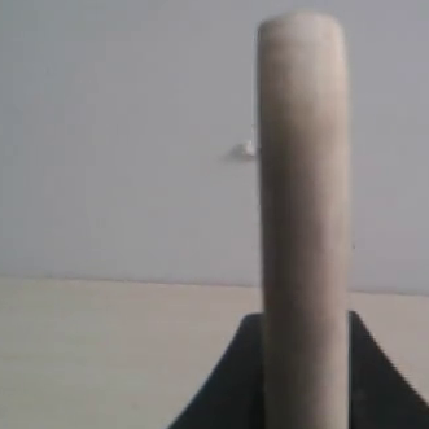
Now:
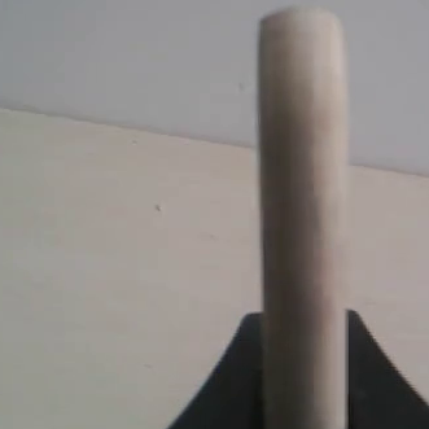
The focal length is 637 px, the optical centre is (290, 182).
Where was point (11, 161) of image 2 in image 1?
[211, 319]
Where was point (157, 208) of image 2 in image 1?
hidden
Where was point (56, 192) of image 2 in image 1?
hidden
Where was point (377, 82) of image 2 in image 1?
out of view
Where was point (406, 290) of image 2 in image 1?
out of view
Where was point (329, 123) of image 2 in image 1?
moved
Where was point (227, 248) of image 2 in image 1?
hidden
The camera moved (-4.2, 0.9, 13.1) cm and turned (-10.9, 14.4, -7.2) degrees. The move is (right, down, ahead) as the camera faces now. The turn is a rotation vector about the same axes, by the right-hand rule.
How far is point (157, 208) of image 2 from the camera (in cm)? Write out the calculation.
Same point in image 1: hidden, so can't triangulate
Estimated depth ≈ 34.4 cm
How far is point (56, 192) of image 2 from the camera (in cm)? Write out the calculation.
Same point in image 1: hidden, so can't triangulate
Estimated depth ≈ 33.5 cm
